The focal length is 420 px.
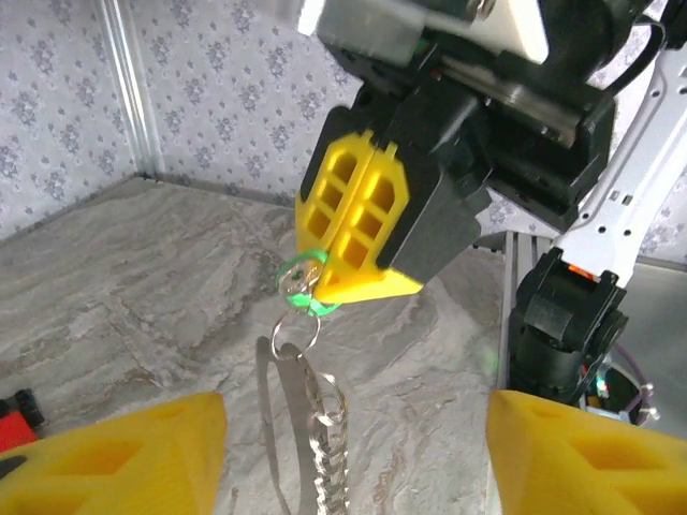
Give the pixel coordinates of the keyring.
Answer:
(320, 413)

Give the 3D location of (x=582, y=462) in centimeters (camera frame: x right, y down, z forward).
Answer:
(3.5, 3.1, 6.2)

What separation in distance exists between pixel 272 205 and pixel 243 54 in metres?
0.260

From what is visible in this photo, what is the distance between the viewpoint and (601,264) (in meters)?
0.358

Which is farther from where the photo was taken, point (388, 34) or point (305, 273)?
point (305, 273)

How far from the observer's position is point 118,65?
76.3cm

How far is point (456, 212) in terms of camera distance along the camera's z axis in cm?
14.1

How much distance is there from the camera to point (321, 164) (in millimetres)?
151

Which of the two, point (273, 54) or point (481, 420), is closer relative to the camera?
point (481, 420)

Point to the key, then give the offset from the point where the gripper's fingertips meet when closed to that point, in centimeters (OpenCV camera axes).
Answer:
[308, 296], offset (-1.6, -2.1, 6.5)

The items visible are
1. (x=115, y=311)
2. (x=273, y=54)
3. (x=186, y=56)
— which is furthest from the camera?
(x=186, y=56)

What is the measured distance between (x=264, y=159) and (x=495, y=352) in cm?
55.2

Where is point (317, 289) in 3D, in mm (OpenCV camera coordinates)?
(-12, 11, 156)

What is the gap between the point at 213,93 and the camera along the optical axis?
0.770 m

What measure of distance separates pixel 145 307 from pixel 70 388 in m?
0.127

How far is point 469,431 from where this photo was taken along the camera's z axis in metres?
0.397

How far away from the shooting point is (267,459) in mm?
366

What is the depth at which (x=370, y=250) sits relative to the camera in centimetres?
14.0

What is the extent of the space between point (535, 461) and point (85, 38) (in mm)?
898
